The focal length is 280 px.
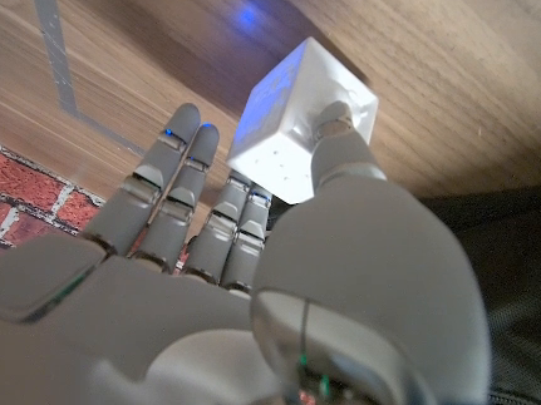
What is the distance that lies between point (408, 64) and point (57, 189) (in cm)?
56.2

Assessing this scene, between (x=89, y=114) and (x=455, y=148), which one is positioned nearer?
(x=455, y=148)

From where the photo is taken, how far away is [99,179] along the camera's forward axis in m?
0.417

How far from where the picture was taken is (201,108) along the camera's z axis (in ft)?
0.721

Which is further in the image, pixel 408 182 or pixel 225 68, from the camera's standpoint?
pixel 408 182

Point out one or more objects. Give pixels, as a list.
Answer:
- white box [308,117]

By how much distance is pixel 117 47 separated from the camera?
0.628ft

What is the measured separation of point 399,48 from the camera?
0.491 feet

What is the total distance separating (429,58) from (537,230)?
10.6cm

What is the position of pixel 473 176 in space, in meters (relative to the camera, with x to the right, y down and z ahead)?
(0.130, -0.016, 0.204)

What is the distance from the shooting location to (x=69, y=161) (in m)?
0.391

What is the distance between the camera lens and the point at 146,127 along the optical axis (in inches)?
10.34

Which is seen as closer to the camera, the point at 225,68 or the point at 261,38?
the point at 261,38

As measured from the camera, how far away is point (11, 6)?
0.186 m

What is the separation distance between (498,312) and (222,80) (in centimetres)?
20.4

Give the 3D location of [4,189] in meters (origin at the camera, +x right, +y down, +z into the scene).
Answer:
(-0.465, -0.021, 0.426)

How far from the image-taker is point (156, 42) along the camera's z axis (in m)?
0.180

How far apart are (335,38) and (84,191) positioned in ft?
1.679
